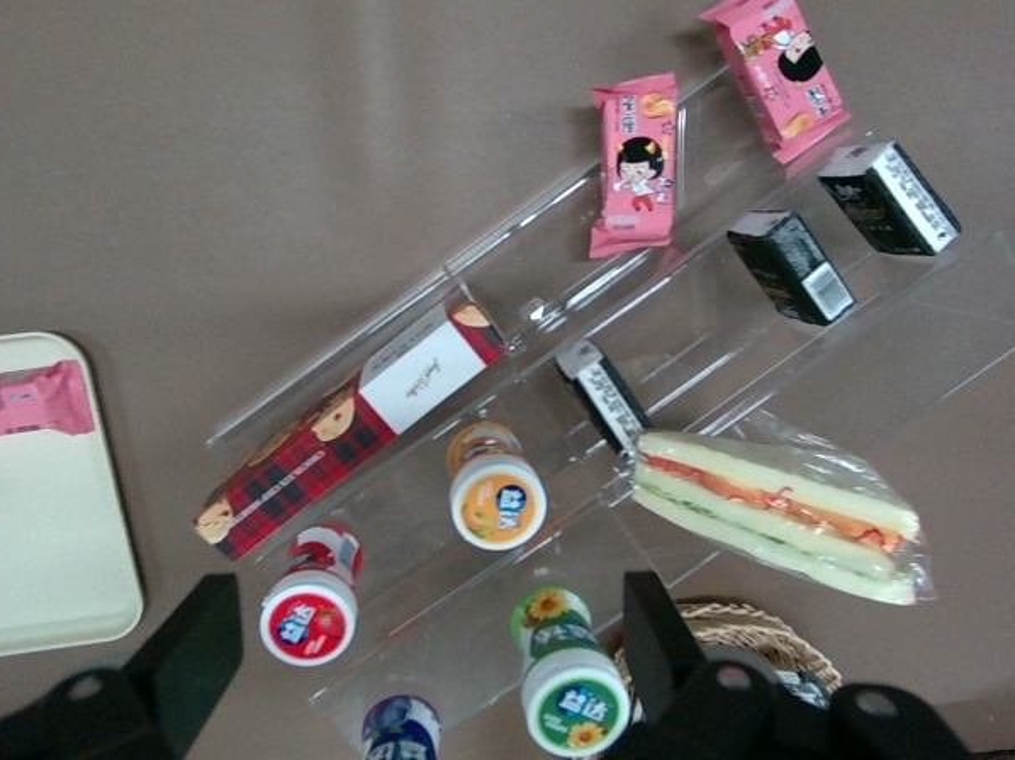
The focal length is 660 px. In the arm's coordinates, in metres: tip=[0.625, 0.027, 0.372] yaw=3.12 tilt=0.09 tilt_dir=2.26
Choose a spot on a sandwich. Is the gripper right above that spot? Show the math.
Sandwich: pixel (805, 513)
Going straight down, the gripper lands at: (442, 358)
Offset right in the picture ≈ 0.184 m
Offset up in the picture ≈ -0.066 m
Picture right, in the arm's axes = (cos(yaw), sin(yaw)) = (cos(3.12), sin(3.12)) = (-1.000, 0.022)
Picture up, in the arm's axes = (-sin(yaw), cos(yaw)) = (-0.022, -1.000)
Move = offset right × picture right + offset up × picture up = 0.184 × (-1.000, 0.022) + (-0.066) × (-0.022, -1.000) = (-0.183, 0.070) m
Goal = tip + move = (0.625, 0.027) + (-0.183, 0.070) = (0.442, 0.097) m
Length of the move = √((-0.183)² + 0.070²) = 0.196 m
Lined up (within 0.02 m)? 0.196 ≥ 0.02, so no
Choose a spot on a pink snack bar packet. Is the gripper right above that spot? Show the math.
Pink snack bar packet: pixel (764, 38)
Going straight down, the gripper lands at: (442, 358)
Offset right in the picture ≈ 0.221 m
Offset up in the picture ≈ 0.203 m
Picture right, in the arm's axes = (cos(yaw), sin(yaw)) = (cos(3.12), sin(3.12)) = (-1.000, 0.022)
Picture up, in the arm's axes = (-sin(yaw), cos(yaw)) = (-0.022, -1.000)
Move = offset right × picture right + offset up × picture up = 0.221 × (-1.000, 0.022) + 0.203 × (-0.022, -1.000) = (-0.225, -0.198) m
Goal = tip + move = (0.625, 0.027) + (-0.225, -0.198) = (0.400, -0.171) m
Length of the move = √((-0.225)² + (-0.198)²) = 0.300 m
Lined up (within 0.02 m)? 0.300 ≥ 0.02, so no
